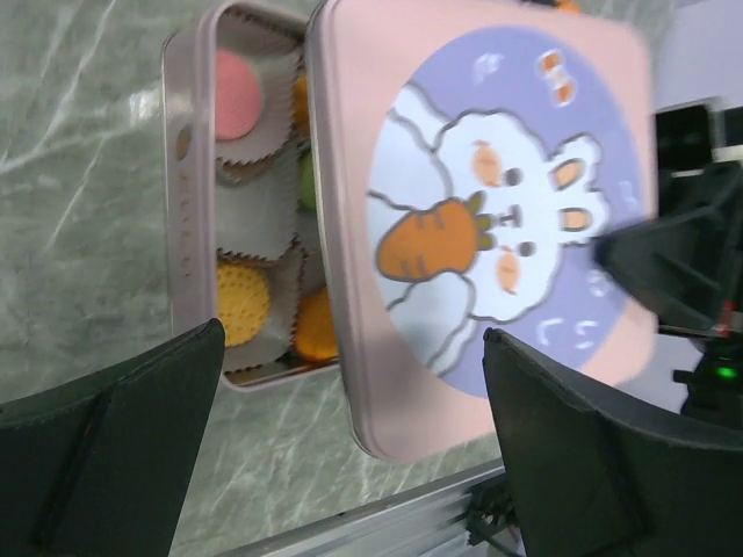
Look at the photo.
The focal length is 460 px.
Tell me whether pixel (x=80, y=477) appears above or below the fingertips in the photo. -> below
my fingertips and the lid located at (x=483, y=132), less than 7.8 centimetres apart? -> no
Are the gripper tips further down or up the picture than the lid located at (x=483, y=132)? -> down
